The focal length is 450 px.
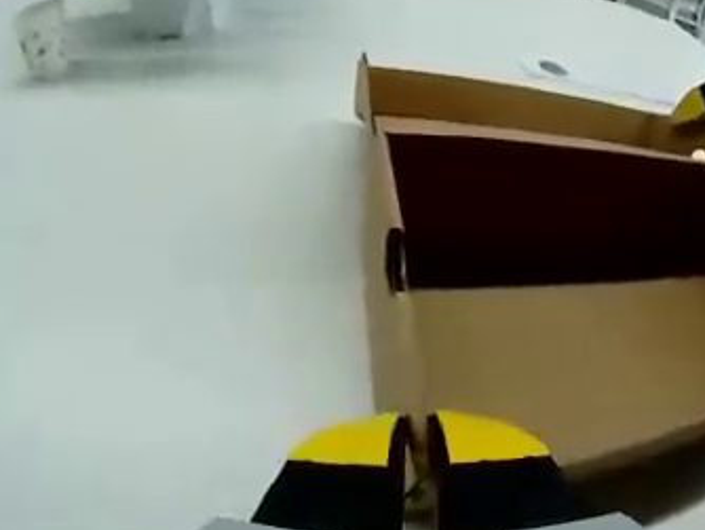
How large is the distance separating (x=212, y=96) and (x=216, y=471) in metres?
0.322

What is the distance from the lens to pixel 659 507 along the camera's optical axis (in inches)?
6.63

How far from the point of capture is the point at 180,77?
0.402 meters

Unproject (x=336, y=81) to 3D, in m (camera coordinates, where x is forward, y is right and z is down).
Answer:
(0.410, -0.019, -0.177)

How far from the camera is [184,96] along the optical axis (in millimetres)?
378

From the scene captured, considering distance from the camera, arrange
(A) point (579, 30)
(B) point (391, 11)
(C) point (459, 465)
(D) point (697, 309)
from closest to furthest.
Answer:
1. (C) point (459, 465)
2. (D) point (697, 309)
3. (B) point (391, 11)
4. (A) point (579, 30)

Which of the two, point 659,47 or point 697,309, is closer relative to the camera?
point 697,309

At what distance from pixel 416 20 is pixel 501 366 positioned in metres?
0.512

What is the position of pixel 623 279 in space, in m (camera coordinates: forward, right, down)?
(0.260, 0.180, 0.014)

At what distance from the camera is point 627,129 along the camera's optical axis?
1.166 ft

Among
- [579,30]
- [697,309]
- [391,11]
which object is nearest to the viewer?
[697,309]

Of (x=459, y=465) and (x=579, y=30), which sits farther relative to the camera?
(x=579, y=30)

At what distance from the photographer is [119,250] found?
0.850ft

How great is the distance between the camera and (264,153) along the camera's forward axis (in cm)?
33.0

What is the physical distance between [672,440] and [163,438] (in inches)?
8.52

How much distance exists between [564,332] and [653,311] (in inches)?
3.04

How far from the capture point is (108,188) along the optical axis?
29.3cm

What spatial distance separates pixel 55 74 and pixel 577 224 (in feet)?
1.798

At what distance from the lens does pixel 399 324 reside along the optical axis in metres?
0.136

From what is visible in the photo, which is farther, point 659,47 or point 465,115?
point 659,47

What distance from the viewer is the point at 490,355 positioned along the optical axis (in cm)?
21.9

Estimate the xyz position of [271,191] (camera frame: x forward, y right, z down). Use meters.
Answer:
(0.302, -0.057, -0.050)

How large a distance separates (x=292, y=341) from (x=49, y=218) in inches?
8.14
